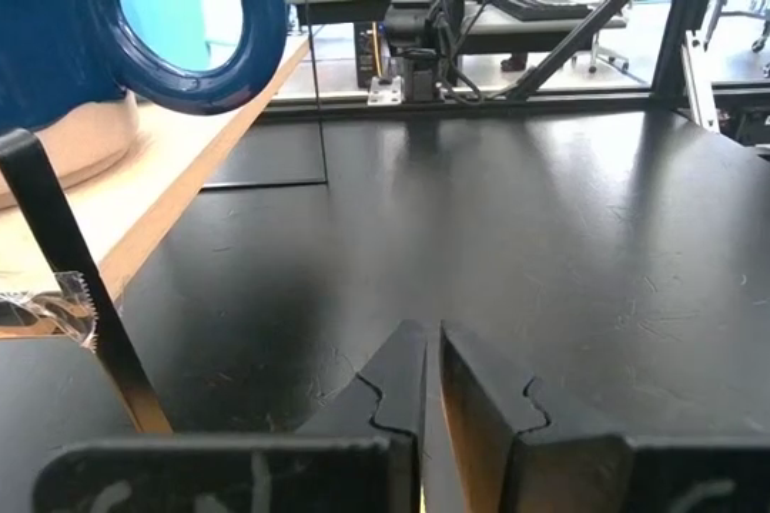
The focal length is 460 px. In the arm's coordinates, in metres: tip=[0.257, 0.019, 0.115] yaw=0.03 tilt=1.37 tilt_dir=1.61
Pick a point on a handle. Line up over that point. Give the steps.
Handle: pixel (213, 91)
Where the gripper would land: below the picture
Gap right in the picture ≈ -0.068 m
Gap up in the picture ≈ 0.076 m
Picture right, in the arm's axes = (cos(yaw), sin(yaw)) = (cos(0.03), sin(0.03)) = (1.000, 0.030)
Picture up, in the arm's axes = (-sin(yaw), cos(yaw)) = (-0.030, 1.000)
Move = gap right × picture right + gap up × picture up = -0.068 × (1.000, 0.030) + 0.076 × (-0.030, 1.000) = (-0.070, 0.074) m
Goal = tip + move = (0.257, 0.019) + (-0.070, 0.074) = (0.187, 0.093) m
Distance to move = √((-0.070)² + 0.074²) = 0.102 m
Already lined up (within 0.02 m)? 0.102 ≥ 0.02, so no
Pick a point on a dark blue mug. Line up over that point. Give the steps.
Dark blue mug: pixel (33, 57)
Where the gripper would land: below the picture
Gap right in the picture ≈ -0.106 m
Gap up in the picture ≈ 0.051 m
Picture right, in the arm's axes = (cos(yaw), sin(yaw)) = (cos(0.03), sin(0.03)) = (1.000, 0.030)
Picture up, in the arm's axes = (-sin(yaw), cos(yaw)) = (-0.030, 1.000)
Move = gap right × picture right + gap up × picture up = -0.106 × (1.000, 0.030) + 0.051 × (-0.030, 1.000) = (-0.108, 0.048) m
Goal = tip + move = (0.257, 0.019) + (-0.108, 0.048) = (0.149, 0.067) m
Distance to move = √((-0.108)² + 0.048²) = 0.118 m
Already lined up (within 0.02 m)? 0.118 ≥ 0.02, so no
